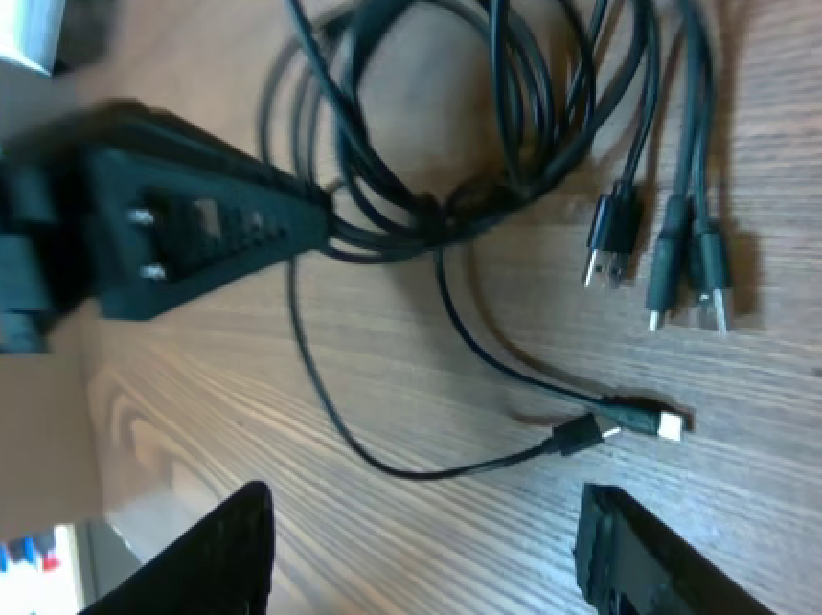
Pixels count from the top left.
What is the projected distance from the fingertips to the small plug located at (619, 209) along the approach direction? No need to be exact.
about 4 in
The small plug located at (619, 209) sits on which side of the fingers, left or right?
right
